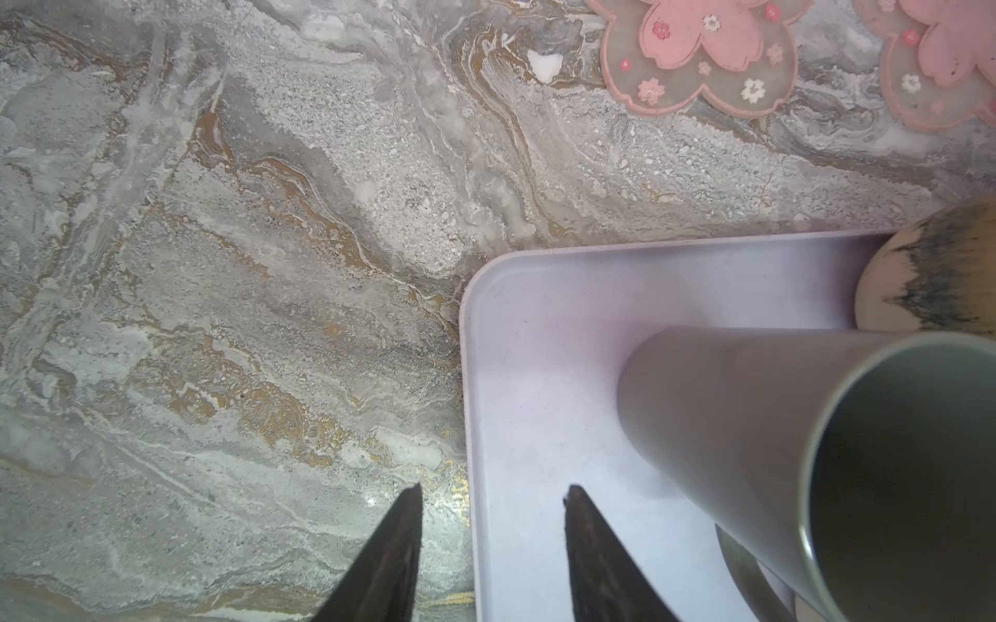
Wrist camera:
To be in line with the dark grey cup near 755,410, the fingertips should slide 79 millimetres to the right.
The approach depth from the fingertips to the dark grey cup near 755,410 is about 17 millimetres.
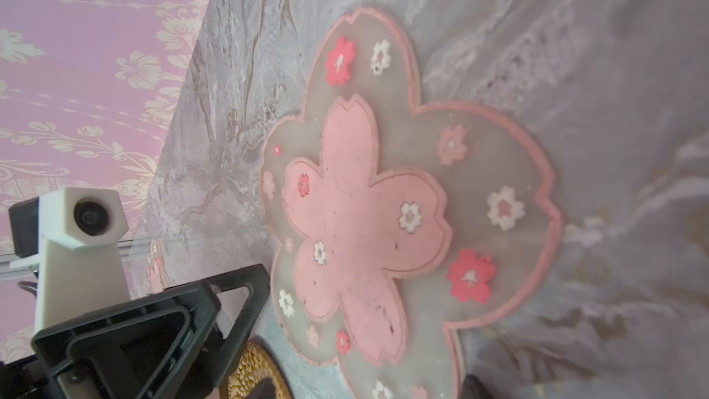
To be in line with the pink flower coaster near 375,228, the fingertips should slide 6 millimetres to the right.
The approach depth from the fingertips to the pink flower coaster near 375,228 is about 44 millimetres.
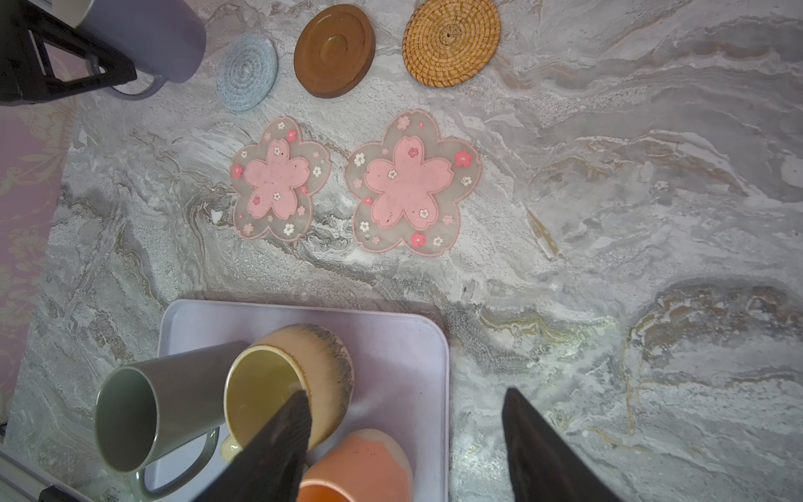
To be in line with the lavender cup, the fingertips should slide 233 millimetres to the left.
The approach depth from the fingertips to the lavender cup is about 259 millimetres.
